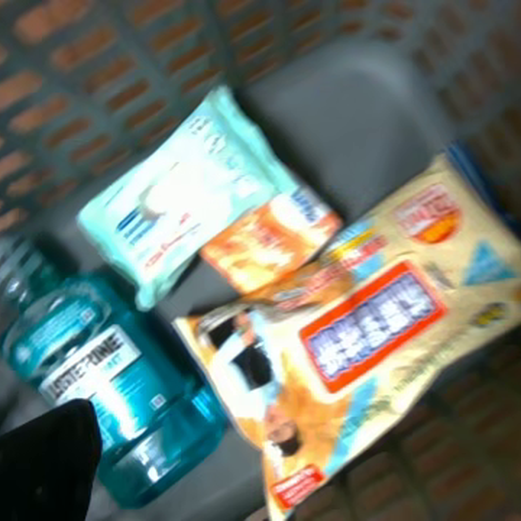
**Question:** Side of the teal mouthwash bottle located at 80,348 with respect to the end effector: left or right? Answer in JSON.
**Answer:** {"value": "left"}

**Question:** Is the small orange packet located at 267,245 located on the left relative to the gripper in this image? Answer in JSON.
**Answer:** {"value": true}

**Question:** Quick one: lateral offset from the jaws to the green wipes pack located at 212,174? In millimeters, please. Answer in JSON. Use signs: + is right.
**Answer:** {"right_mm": -63}

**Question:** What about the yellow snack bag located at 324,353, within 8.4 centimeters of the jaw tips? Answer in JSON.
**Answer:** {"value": false}

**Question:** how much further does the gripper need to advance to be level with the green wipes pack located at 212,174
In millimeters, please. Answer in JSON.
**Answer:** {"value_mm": 192}

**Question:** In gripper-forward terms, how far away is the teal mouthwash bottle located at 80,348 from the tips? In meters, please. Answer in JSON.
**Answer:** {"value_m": 0.147}

